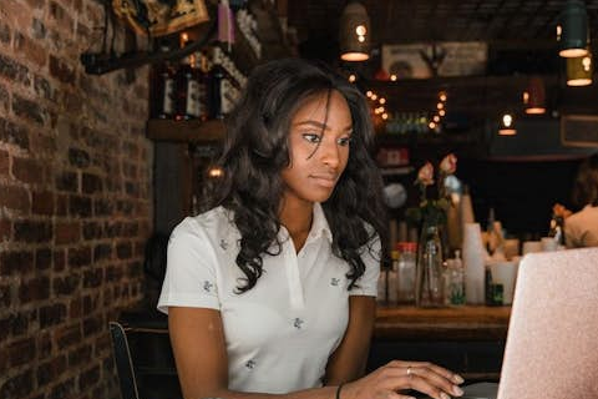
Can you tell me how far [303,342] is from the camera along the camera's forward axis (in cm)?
207

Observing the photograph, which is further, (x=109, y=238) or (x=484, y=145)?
(x=484, y=145)

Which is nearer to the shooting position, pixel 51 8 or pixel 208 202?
pixel 208 202

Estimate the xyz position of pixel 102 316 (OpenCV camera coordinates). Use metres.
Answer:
(-0.74, 0.44, 3.29)

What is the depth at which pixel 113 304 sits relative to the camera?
11.4 ft

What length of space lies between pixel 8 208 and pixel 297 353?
0.88 m

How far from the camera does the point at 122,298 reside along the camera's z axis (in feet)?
11.8

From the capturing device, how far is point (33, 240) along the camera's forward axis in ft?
8.31

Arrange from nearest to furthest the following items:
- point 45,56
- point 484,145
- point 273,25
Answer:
1. point 45,56
2. point 273,25
3. point 484,145

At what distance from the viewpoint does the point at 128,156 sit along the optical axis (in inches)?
145

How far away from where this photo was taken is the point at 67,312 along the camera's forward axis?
2863mm

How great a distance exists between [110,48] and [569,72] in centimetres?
287

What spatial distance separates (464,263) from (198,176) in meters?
1.80

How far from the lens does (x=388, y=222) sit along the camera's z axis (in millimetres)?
2476

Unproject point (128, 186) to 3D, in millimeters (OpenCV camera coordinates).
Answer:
(-717, -55, 3690)

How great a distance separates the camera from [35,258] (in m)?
2.56

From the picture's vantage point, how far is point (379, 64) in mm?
8287

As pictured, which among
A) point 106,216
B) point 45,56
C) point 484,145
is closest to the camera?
point 45,56

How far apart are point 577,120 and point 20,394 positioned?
680 cm

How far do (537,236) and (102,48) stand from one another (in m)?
6.56

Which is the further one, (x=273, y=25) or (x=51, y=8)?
(x=273, y=25)

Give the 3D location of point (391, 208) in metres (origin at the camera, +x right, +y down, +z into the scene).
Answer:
(0.91, 0.09, 8.64)

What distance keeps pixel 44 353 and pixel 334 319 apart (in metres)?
1.00
